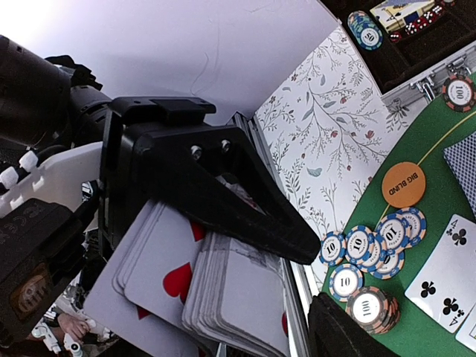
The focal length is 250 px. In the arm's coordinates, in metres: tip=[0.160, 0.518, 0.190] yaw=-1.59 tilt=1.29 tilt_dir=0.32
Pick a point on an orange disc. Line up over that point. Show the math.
Orange disc: at (404, 185)
Spot straight below the gripper: (242, 307)
Error right in the picture: about 0.054 m
Error up in the picture: about 0.110 m
Picture right, in the arm's axes = (cos(yaw), sin(yaw)) = (cos(-1.59), sin(-1.59)) = (-0.019, -1.000)
Picture up, in the arm's axes = (-sin(yaw), cos(yaw)) = (1.000, -0.019)
Move = error right * picture right + error up * picture up = 0.054 * (-0.019, -1.000) + 0.110 * (1.000, -0.019) = (0.109, -0.056) m
Goal = tip + move = (0.160, 0.518) + (0.109, -0.056) = (0.269, 0.462) m
Length of the move = sqrt(0.109^2 + (-0.056)^2) = 0.123 m
Lined up before the move (within 0.02 m)? 0.123 >= 0.02, so no
